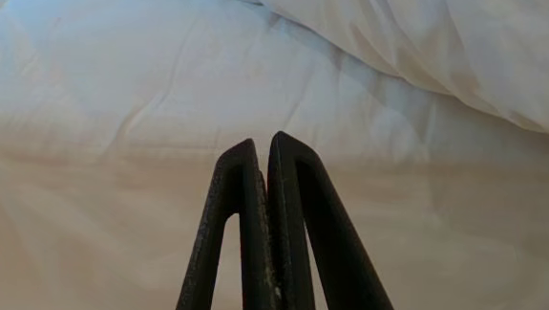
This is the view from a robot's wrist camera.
> Which is further off, pixel (485, 61) or pixel (461, 242)?
Pixel (461, 242)
> What distance is pixel (344, 1) from the camera at? Round it. Write numbers in words.
Thirty-seven centimetres
> Checking: how far is pixel (356, 14) from my camera right now? Round it. Write numbers in words.
Thirty-seven centimetres
> Tell me how far into the scene pixel (426, 143) sits, measured from the camera. Round it. Write numbers in words.
Thirty-eight centimetres
> depth from camera for pixel (485, 209)
Round it. Write numbers in words.
Forty centimetres
> Can you tell how far pixel (23, 110) is from the camera? Round it. Write numbers in words.
Thirty-nine centimetres
